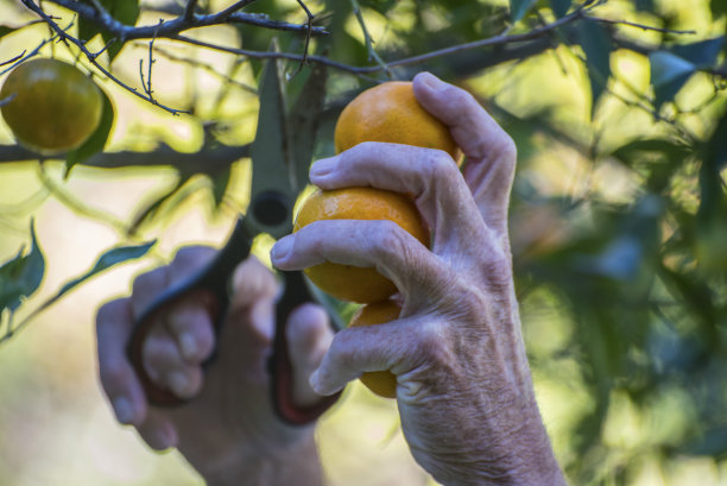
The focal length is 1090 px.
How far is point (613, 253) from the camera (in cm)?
79.5
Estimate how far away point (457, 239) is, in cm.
52.3
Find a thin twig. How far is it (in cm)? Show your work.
Position in the image: (391, 64)
Opposite edges: (174, 39), (580, 14)
Span in the image = √((580 - 174)² + (39 - 14)²) = 407 px
Actual span ≈ 20.5 cm
Depth = focal length × actual span / span in the image = 1090 × 20.5 / 407 = 54.9 cm
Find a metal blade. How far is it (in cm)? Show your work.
Position in the image: (272, 159)
Opposite edges: (272, 235), (275, 43)
Span in the image = √((275 - 272)² + (235 - 43)²) = 192 px
Actual span ≈ 10.9 cm
Depth = focal length × actual span / span in the image = 1090 × 10.9 / 192 = 61.9 cm
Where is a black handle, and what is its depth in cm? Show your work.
Position in the image: (216, 309)
Opposite edges: (169, 288), (337, 397)
Span in the image = √((337 - 169)² + (397 - 288)²) = 200 px
Actual span ≈ 12.8 cm
Depth = focal length × actual span / span in the image = 1090 × 12.8 / 200 = 69.8 cm
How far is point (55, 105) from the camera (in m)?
0.52
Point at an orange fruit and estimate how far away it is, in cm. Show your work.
Position in the image: (358, 210)
Opposite edges: (342, 300), (371, 188)
Span in the image = √((371 - 342)² + (300 - 188)²) = 116 px
Actual span ≈ 5.4 cm
Depth = focal length × actual span / span in the image = 1090 × 5.4 / 116 = 50.7 cm
